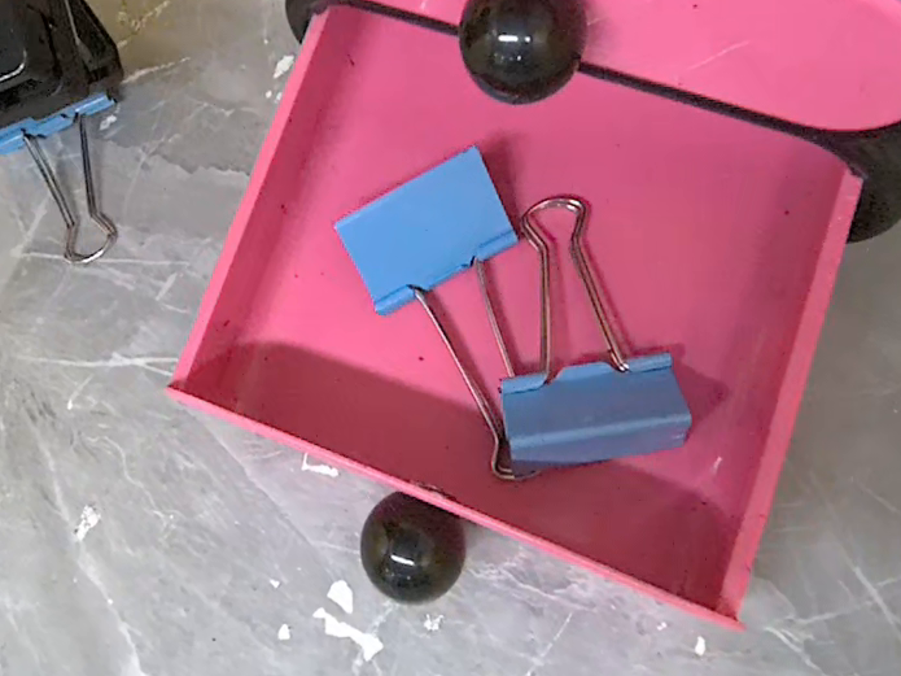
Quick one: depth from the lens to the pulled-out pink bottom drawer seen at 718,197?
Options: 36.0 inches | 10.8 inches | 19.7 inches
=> 10.8 inches
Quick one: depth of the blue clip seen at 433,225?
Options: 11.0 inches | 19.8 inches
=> 11.0 inches
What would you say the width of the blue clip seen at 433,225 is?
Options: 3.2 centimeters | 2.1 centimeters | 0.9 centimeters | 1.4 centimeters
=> 3.2 centimeters
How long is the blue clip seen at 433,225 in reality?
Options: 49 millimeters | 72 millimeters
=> 49 millimeters
